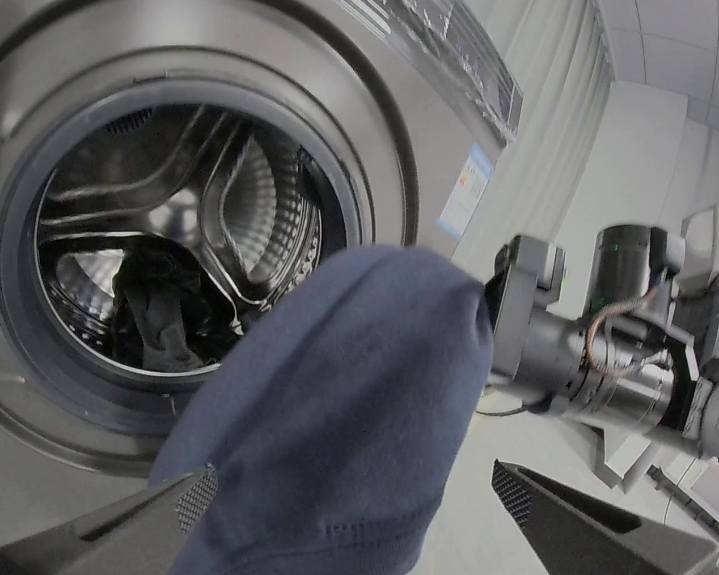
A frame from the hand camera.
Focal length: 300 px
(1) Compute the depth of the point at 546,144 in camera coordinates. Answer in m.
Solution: I'd estimate 1.535 m.
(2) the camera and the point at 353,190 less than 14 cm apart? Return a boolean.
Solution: False
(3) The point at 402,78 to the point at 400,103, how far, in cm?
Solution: I get 2.3 cm.
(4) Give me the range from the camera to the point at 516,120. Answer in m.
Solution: The depth is 0.345 m.
